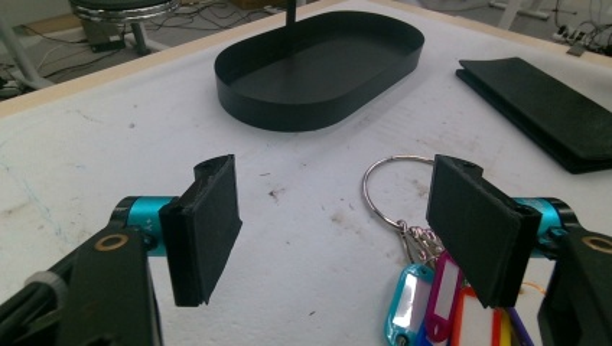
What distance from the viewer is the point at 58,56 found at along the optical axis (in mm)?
1732

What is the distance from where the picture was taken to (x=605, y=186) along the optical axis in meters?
0.260

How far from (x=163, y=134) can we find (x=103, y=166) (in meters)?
0.055

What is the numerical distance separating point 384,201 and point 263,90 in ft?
0.613

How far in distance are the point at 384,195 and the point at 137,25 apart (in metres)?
1.151

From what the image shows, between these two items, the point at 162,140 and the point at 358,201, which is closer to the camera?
the point at 358,201

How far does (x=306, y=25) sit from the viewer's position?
0.426m

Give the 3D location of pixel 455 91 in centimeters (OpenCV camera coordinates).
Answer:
(17.4, -9.5, 36.4)

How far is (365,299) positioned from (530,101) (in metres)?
0.289

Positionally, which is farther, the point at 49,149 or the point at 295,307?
the point at 49,149

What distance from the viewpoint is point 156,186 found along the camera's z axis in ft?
0.767

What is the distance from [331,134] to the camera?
0.953 feet

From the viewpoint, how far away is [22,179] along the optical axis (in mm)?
233

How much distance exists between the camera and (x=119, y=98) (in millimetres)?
319

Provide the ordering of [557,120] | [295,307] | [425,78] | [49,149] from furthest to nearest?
1. [425,78]
2. [557,120]
3. [49,149]
4. [295,307]

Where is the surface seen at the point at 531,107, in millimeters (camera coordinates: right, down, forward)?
(231, -67, 318)

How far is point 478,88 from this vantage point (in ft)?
1.181

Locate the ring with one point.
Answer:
(383, 189)
